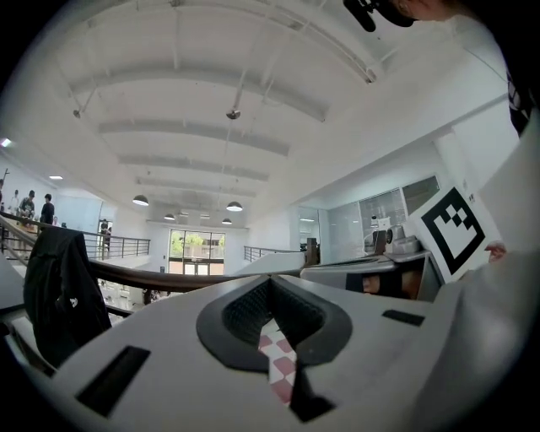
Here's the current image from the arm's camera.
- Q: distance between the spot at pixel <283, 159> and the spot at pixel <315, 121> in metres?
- Best guess: 1.42 m.
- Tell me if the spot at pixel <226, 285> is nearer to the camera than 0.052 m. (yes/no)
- no
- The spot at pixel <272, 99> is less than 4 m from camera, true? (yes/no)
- yes
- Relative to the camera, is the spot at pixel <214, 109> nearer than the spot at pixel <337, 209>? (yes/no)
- yes
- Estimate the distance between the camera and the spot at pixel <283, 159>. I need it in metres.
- 3.55 m.
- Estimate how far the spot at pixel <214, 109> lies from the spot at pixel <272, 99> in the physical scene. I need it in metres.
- Roughly 1.25 m in a straight line.
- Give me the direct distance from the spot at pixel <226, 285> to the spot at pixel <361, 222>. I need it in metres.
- Approximately 4.09 m.
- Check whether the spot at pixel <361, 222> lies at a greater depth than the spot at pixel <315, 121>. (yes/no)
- yes
